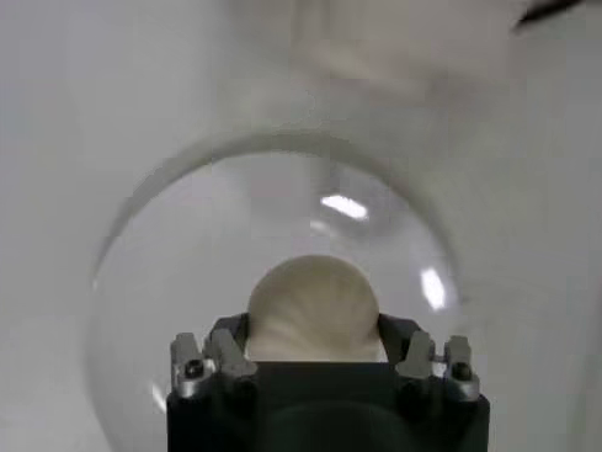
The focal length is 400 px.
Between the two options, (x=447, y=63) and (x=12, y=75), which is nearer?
(x=12, y=75)

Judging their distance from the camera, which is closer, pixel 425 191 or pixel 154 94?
pixel 154 94

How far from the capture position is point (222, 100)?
1.103 feet

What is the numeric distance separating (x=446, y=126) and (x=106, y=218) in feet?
1.01

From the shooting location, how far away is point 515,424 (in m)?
0.40

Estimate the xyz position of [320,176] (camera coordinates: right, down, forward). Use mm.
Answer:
(16, -39, 324)

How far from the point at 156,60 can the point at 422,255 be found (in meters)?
0.28

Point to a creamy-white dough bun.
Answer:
[309, 308]

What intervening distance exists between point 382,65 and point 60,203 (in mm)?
294

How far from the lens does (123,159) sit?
32.8 cm

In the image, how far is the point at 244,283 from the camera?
0.34m

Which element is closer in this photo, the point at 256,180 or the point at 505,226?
the point at 256,180

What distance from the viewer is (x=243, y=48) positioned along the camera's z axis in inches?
13.24

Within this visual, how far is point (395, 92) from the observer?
35.8 cm

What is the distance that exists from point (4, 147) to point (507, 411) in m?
0.51

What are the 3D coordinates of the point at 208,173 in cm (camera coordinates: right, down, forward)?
(-7.1, -4.1, 30.9)

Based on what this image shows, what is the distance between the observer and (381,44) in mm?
352

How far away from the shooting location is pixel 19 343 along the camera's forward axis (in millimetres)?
324
